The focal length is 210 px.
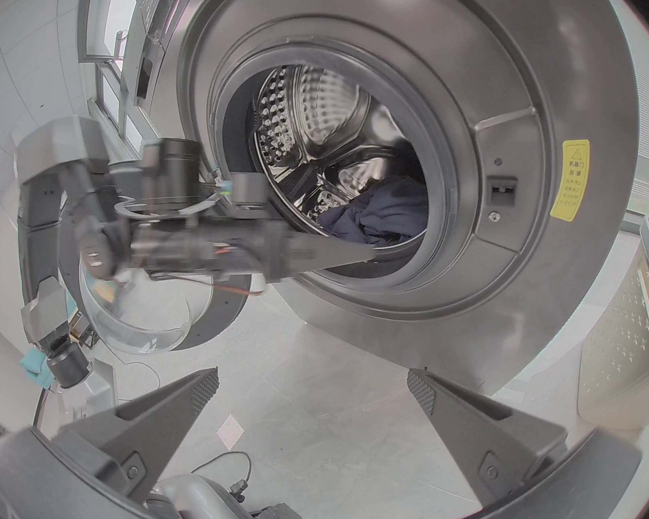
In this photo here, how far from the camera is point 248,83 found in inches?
6.33

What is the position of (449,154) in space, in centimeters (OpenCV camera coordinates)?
(8.6, -7.2, 12.1)

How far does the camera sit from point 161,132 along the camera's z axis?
29.0cm

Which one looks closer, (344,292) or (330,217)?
(344,292)

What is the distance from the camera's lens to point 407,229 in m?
0.307

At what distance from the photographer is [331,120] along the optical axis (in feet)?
1.389

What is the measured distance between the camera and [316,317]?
0.561 metres

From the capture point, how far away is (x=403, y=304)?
0.281 meters

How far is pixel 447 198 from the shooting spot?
14.4cm

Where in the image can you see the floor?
(232, 471)

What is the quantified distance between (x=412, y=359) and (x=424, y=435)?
0.573ft

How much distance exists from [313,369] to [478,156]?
60.2 cm

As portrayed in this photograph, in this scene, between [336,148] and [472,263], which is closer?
[472,263]

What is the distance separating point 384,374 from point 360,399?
8.8 centimetres

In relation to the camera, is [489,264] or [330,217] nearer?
[489,264]

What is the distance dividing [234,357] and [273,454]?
0.393m

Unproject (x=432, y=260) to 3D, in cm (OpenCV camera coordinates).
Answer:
(10.9, 0.0, 19.6)

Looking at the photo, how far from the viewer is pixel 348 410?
0.433m
